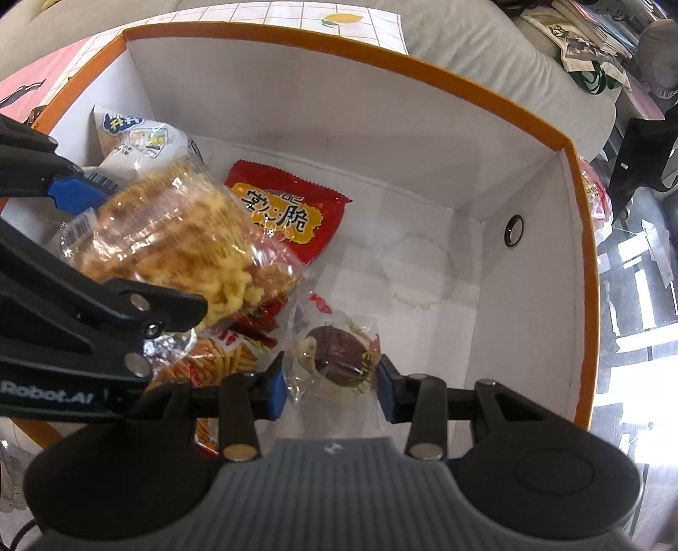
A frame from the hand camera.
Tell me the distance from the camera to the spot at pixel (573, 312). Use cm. 11.6 centimetres
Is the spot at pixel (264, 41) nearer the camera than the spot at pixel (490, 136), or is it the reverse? The spot at pixel (264, 41)
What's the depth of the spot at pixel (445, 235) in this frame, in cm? 22.9 centimetres
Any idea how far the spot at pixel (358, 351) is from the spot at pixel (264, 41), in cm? 16.6 centimetres
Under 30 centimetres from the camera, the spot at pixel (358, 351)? Yep
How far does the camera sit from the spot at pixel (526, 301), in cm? 15.8 centimetres
